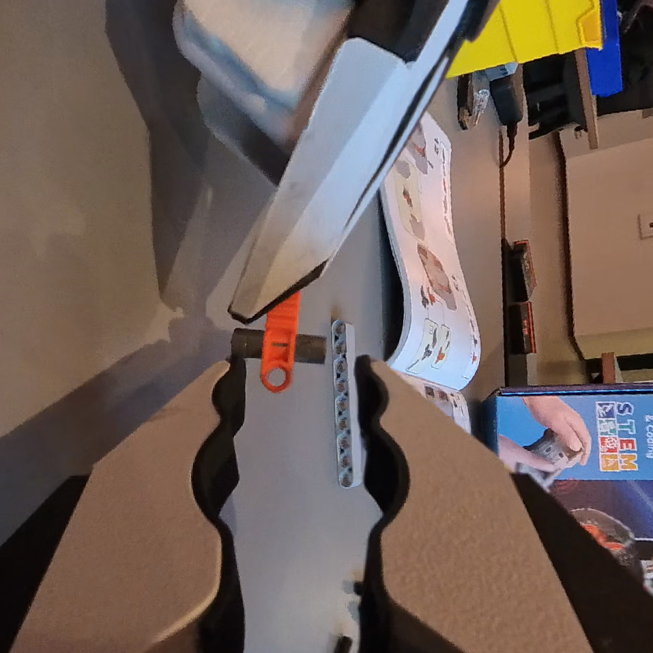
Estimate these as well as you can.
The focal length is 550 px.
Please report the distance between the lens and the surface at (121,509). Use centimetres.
8.2
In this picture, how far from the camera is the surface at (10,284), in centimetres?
11.8
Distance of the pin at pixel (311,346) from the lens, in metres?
0.139
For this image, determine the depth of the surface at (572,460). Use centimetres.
37.3
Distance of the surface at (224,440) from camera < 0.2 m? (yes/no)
yes
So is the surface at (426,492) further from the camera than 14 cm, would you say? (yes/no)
no
